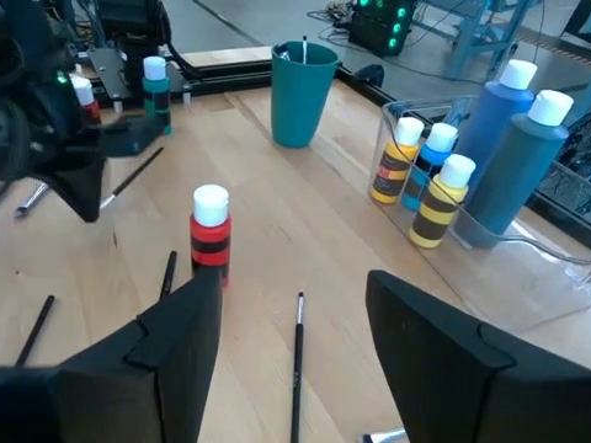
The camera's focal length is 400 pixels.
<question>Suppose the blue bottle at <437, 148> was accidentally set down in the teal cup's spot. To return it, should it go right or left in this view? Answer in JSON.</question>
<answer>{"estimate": "right"}</answer>
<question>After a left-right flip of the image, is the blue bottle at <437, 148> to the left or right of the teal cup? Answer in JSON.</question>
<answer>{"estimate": "left"}</answer>
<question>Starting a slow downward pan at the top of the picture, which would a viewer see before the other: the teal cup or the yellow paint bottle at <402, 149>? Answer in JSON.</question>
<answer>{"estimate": "the teal cup"}</answer>
